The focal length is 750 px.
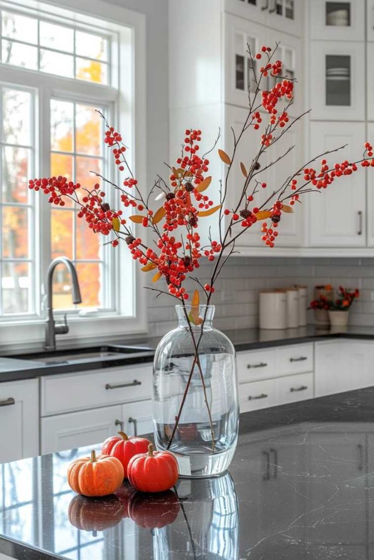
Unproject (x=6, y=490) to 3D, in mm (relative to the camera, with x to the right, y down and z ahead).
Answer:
(-322, 376, 1338)

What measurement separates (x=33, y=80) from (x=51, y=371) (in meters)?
1.64

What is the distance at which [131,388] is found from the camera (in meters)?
3.25

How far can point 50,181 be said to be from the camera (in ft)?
3.99

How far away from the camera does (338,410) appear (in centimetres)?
205

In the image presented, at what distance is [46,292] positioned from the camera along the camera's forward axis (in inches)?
145

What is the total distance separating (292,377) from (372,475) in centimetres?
276

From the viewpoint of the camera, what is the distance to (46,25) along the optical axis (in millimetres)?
3932

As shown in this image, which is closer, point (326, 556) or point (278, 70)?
point (326, 556)

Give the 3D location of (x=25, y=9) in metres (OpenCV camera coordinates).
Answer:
(-0.81, -1.37, 3.79)

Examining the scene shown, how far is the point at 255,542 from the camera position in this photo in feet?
3.49

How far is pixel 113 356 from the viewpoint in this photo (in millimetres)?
3207

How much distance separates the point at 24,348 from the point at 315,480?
2.47m

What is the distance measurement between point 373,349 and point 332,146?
4.21ft

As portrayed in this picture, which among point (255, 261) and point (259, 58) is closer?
point (259, 58)

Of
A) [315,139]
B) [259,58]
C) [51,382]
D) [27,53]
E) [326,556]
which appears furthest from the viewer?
[315,139]

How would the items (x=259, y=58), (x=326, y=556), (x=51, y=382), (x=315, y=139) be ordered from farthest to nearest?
(x=315, y=139) → (x=51, y=382) → (x=259, y=58) → (x=326, y=556)

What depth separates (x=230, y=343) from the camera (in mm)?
1356

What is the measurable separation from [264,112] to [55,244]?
57.2 inches

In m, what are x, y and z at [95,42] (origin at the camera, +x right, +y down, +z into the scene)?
(-0.51, -1.32, 4.18)

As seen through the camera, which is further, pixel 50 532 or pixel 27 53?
pixel 27 53

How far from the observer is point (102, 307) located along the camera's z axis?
165 inches

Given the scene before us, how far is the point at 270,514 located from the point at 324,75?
3.89 metres
